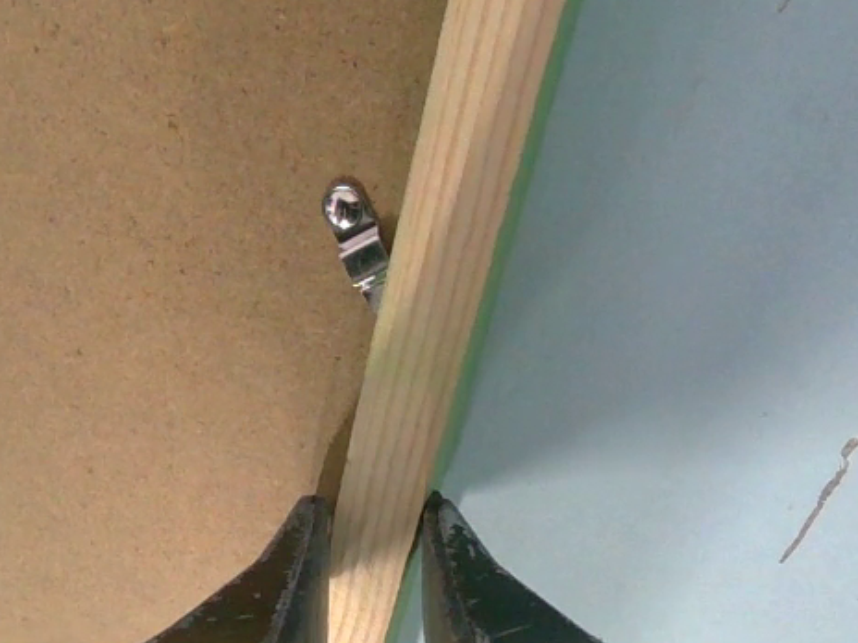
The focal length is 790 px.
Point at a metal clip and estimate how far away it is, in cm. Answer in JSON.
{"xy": [344, 206], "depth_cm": 12.9}
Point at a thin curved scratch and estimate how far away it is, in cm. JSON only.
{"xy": [851, 442], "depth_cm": 12.8}
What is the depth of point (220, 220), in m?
0.137
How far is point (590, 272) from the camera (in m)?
0.128
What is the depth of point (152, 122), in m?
0.133
